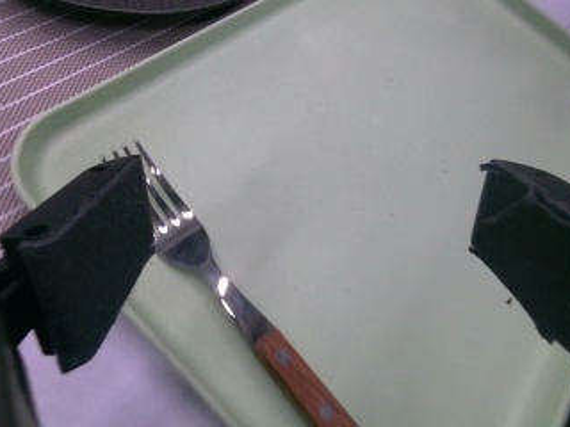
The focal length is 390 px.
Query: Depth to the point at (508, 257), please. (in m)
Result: 0.085 m
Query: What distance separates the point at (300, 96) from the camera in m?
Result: 0.232 m
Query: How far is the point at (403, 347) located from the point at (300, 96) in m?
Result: 0.150 m
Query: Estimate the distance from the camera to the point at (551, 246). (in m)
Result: 0.074 m
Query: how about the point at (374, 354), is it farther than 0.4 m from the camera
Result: no
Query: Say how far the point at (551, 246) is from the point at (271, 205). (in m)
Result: 0.138 m
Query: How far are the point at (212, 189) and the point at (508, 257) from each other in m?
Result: 0.140 m
